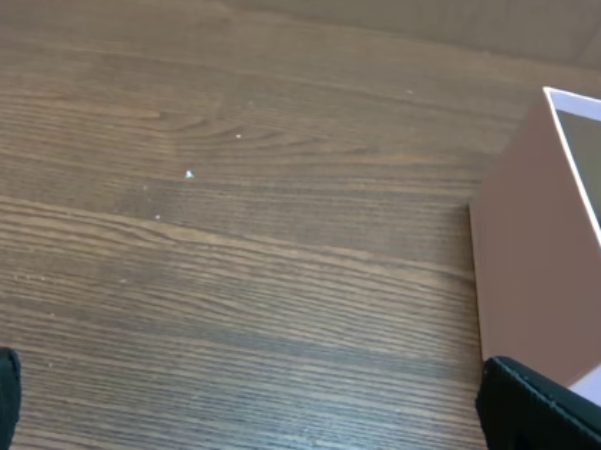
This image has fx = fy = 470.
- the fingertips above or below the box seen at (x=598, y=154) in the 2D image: below
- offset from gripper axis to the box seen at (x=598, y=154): 22.6cm to the right; 3.0cm down
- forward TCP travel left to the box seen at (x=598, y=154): 21.7cm
